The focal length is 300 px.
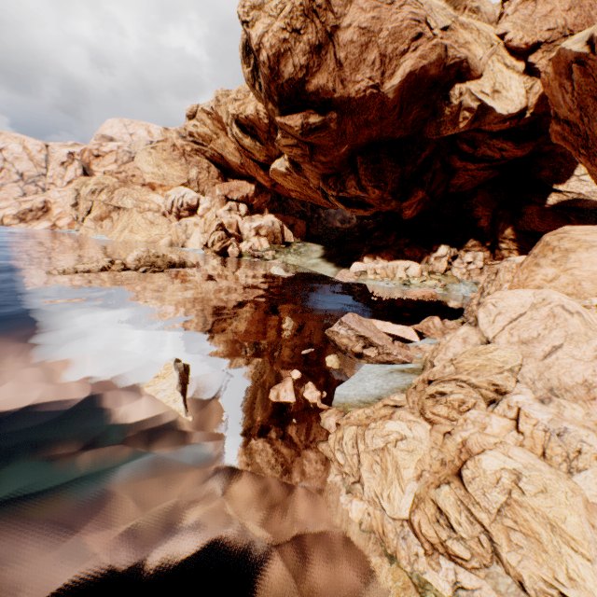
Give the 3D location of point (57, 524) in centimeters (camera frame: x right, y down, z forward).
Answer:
(-559, 525, 692)

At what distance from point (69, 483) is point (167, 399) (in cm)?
407

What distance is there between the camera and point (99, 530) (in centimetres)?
689

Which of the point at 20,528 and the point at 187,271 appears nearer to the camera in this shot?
the point at 20,528

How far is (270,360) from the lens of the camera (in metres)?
16.2

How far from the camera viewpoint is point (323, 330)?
21844mm

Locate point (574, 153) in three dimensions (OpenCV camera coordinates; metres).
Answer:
(27.08, -14.25, 29.33)

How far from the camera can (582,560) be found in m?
5.34

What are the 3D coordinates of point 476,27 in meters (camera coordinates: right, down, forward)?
(19.76, -30.13, 33.19)

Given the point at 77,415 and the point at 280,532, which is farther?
the point at 77,415

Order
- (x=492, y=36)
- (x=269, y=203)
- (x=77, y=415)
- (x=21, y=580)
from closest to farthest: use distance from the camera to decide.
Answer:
(x=21, y=580), (x=77, y=415), (x=492, y=36), (x=269, y=203)

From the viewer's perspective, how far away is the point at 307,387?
45.1 feet

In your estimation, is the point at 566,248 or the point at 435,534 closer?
the point at 435,534

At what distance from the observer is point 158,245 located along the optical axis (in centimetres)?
6688

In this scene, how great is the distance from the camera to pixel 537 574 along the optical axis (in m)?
5.48

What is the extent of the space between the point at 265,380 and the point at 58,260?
38.8 metres

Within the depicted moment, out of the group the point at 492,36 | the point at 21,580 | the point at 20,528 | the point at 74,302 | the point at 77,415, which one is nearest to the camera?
the point at 21,580

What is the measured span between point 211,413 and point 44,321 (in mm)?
14628

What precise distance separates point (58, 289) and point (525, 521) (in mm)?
32271

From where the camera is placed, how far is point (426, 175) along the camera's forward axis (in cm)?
4009

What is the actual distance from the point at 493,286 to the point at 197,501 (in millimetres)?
20022

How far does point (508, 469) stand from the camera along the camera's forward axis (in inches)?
260

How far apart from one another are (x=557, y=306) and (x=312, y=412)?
29.0 ft
